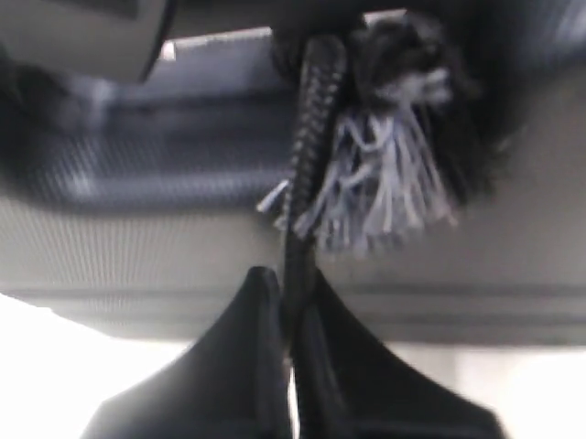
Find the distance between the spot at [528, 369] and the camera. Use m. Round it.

0.24 meters

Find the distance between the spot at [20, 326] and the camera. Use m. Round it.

0.35 meters

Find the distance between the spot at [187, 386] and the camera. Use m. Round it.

0.06 meters

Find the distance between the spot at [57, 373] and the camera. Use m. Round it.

0.32 meters

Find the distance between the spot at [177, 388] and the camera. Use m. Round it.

0.06 meters

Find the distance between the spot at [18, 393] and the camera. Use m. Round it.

0.32 meters

